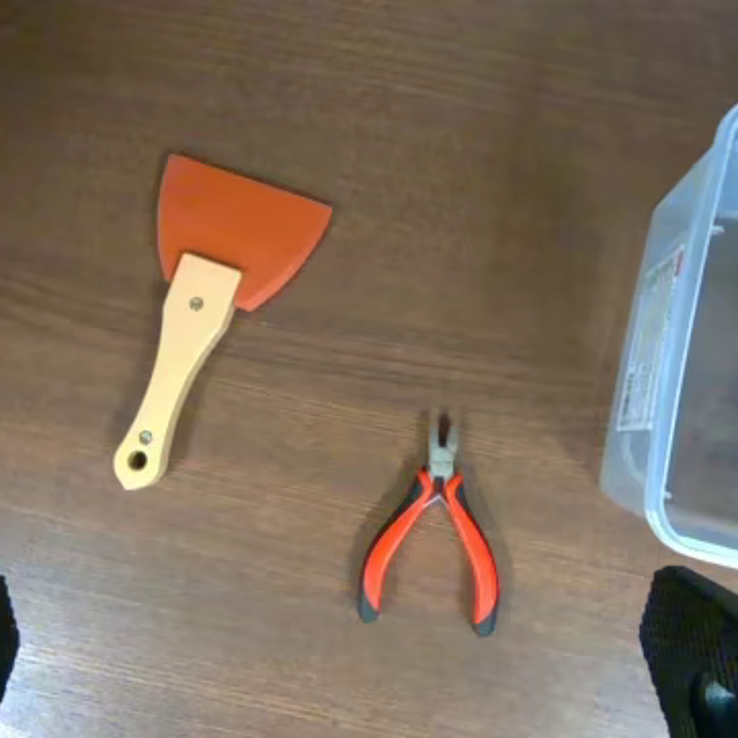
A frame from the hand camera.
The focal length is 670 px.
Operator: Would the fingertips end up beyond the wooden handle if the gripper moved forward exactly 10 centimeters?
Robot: nope
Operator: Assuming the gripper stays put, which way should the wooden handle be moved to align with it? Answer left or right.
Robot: right
